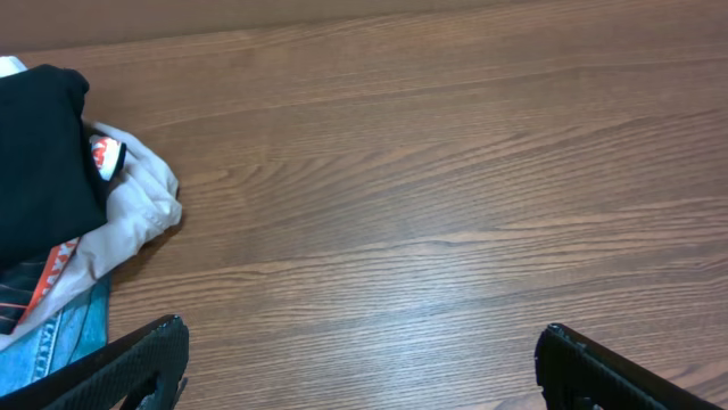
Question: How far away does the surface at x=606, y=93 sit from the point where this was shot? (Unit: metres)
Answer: 0.494 m

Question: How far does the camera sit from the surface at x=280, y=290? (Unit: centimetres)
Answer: 36.9 cm

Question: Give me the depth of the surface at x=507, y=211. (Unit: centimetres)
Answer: 41.1 cm

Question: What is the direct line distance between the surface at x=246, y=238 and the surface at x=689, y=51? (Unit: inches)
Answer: 26.3 in

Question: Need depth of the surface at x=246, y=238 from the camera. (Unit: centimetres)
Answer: 39.5 cm

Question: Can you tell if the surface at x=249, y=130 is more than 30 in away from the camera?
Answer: nope

